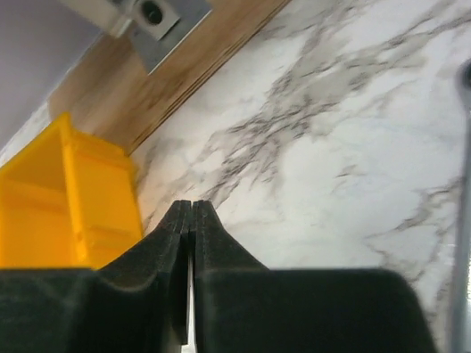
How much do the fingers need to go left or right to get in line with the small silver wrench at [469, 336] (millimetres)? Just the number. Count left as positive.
-133

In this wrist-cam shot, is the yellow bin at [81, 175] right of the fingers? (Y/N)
N

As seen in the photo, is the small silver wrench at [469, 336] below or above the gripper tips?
below

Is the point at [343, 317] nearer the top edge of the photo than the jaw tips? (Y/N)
N

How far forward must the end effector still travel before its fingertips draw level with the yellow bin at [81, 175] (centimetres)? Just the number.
9.9

